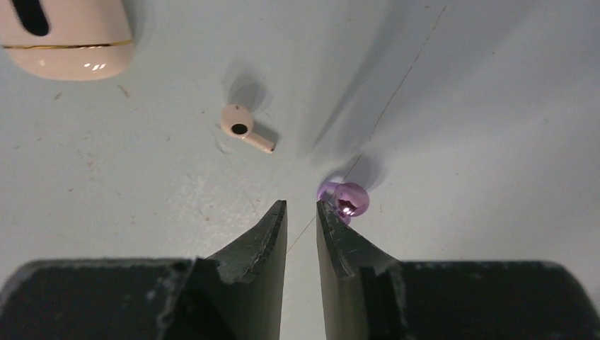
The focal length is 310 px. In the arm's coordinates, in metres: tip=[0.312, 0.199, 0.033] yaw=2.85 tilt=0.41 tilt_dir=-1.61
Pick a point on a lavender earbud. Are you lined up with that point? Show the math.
Lavender earbud: at (344, 195)
Where the gripper would land: (305, 185)
Error right in the image ≈ 0.022 m
Error up in the image ≈ 0.000 m
Image right, in the arm's axes = (cos(yaw), sin(yaw)) = (cos(2.85), sin(2.85)) = (-0.958, 0.287)
Image up, in the arm's axes = (-sin(yaw), cos(yaw)) = (-0.287, -0.958)
Move = error right · image right + error up · image up = 0.022 · (-0.958, 0.287) + 0.000 · (-0.287, -0.958) = (-0.021, 0.006) m
Target = tip + move = (0.312, 0.199) + (-0.021, 0.006) = (0.291, 0.205) m
Distance to move = √((-0.021)² + 0.006²) = 0.022 m
Lined up (within 0.02 m)? 0.022 ≥ 0.02, so no
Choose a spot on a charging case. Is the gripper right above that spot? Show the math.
Charging case: at (65, 37)
Where the gripper would land: (305, 185)
Error right in the image ≈ -0.089 m
Error up in the image ≈ 0.077 m
Image right, in the arm's axes = (cos(yaw), sin(yaw)) = (cos(2.85), sin(2.85)) = (-0.958, 0.287)
Image up, in the arm's axes = (-sin(yaw), cos(yaw)) = (-0.287, -0.958)
Move = error right · image right + error up · image up = -0.089 · (-0.958, 0.287) + 0.077 · (-0.287, -0.958) = (0.063, -0.099) m
Target = tip + move = (0.312, 0.199) + (0.063, -0.099) = (0.375, 0.100) m
Distance to move = √(0.063² + (-0.099)²) = 0.117 m
Lined up (within 0.02 m)? 0.117 ≥ 0.02, so no
